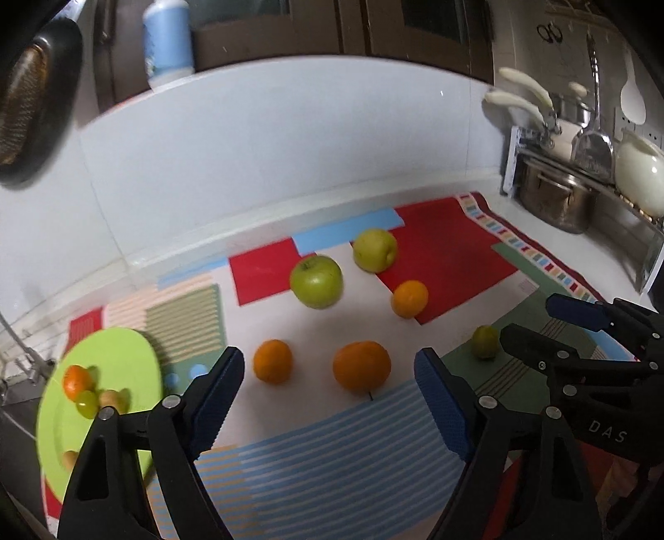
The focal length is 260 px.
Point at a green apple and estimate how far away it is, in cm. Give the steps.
Position in the image: (316, 280)
Edge pixels: (303, 259), (332, 304)
Span in pixels = sqrt((332 - 303)**2 + (304 - 259)**2) = 54 px
Physical span ~ 4.9 cm
Distance = focal length * physical span / span in pixels = 260 * 4.9 / 54 = 23.6 cm
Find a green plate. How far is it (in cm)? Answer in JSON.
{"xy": [120, 357], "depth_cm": 19.4}
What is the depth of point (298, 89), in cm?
23.8
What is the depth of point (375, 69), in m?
0.247
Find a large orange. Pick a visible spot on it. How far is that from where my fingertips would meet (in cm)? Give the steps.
Where the fingertips would meet: pixel (328, 348), depth ~ 13.1 cm
Large orange: pixel (363, 364), depth ~ 16.1 cm
Forward = object depth - fingertip depth = 16.1 - 13.1 = 3.0 cm
Right of the fingertips ~ 2.3 cm
Down from the fingertips ~ 1.9 cm
Total distance = sqrt(forward**2 + right**2 + down**2) = sqrt(3.0**2 + 2.3**2 + 1.9**2) = 4.2 cm
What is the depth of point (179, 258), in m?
0.287
